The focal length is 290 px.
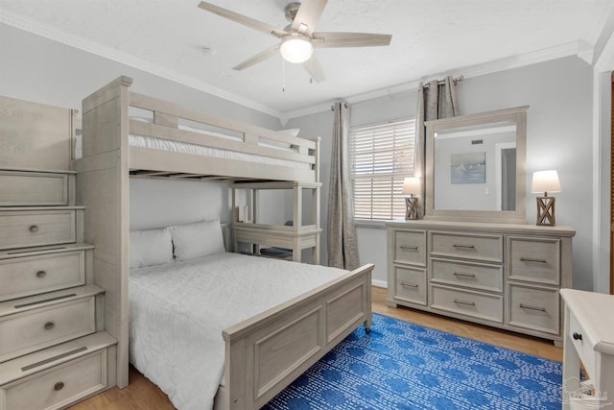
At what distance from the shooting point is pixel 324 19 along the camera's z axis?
221cm

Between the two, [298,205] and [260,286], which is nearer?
[260,286]

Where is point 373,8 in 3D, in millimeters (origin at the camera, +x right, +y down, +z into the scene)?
(480, -1415, 2086)

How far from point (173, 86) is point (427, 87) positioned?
113 inches

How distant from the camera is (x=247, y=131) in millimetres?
2557

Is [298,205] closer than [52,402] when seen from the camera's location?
No

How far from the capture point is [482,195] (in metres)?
2.95

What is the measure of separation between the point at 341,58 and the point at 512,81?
174cm

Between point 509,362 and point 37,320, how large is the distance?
3.02 m

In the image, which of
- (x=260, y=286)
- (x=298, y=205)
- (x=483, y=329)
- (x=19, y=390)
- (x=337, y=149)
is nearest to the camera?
(x=19, y=390)

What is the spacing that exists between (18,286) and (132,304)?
1.94 feet

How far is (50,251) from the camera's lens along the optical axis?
1751 mm

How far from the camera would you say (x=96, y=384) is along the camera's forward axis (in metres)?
1.70

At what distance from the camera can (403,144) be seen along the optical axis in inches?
144

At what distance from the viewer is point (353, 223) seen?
3982 millimetres

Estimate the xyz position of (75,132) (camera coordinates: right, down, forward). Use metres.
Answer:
(-1.74, -0.54, 2.18)

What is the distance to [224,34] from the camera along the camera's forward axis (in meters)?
2.43

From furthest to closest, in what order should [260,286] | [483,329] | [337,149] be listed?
[337,149], [483,329], [260,286]

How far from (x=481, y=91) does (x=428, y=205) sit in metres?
1.32

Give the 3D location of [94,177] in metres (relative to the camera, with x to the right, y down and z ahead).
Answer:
(-1.39, -0.18, 1.90)

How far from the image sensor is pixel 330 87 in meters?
3.63

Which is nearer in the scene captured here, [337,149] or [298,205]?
[298,205]

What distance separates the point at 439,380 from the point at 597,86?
8.73 ft
